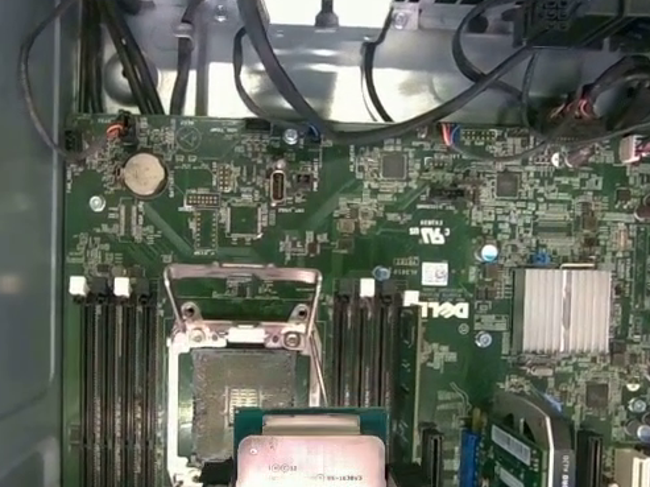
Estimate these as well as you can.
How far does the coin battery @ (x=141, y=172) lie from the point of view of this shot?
about 25.3 centimeters
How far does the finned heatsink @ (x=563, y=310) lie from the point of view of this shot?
about 25.8 centimeters
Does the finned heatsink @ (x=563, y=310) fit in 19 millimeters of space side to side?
no
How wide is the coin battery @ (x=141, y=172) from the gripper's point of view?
about 2.1 centimeters
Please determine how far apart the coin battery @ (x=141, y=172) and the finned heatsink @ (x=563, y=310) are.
about 21.9 centimeters
